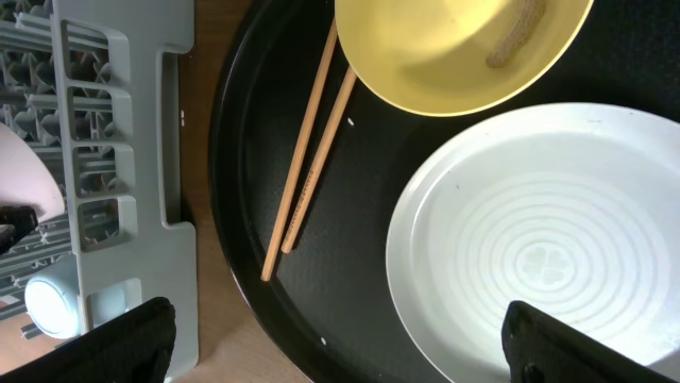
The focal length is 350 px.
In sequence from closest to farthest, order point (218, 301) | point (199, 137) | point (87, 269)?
point (87, 269), point (199, 137), point (218, 301)

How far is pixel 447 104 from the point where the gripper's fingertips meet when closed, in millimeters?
135

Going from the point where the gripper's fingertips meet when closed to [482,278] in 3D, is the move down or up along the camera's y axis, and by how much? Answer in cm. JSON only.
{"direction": "down", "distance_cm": 2.2}

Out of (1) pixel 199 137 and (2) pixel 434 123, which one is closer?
(2) pixel 434 123

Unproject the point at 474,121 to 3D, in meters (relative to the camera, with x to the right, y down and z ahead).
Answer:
(0.085, -0.042, 0.212)

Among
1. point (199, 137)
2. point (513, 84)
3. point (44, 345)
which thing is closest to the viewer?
point (513, 84)

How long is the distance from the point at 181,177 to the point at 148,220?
0.055 metres

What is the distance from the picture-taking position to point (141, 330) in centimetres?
8.0

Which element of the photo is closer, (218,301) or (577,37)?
(577,37)

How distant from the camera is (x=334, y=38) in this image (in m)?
0.239

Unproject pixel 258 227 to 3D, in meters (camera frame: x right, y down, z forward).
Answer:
(-0.067, 0.031, 0.295)

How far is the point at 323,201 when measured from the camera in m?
0.265

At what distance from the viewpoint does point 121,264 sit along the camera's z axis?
0.892ft

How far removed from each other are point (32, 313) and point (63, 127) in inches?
6.20

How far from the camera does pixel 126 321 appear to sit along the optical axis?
76 millimetres

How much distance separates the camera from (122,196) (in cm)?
27.0

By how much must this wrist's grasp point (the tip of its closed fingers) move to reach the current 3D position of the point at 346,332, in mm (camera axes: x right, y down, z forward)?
(8, 78, 180)

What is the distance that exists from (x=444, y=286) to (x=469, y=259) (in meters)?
0.026

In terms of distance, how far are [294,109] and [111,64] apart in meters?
0.139

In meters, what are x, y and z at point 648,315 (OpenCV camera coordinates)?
(0.171, 0.068, 0.187)

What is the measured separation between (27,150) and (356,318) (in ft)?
0.854

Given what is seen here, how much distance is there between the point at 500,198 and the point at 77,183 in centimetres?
28.2

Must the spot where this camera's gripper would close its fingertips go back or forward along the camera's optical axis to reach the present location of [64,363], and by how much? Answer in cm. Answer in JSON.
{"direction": "back", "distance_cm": 3.5}

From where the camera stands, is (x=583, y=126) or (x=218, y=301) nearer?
(x=583, y=126)

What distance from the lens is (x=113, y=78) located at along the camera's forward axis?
0.837ft

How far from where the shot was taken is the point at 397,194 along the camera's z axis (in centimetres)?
23.9

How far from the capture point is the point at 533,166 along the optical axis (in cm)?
19.9
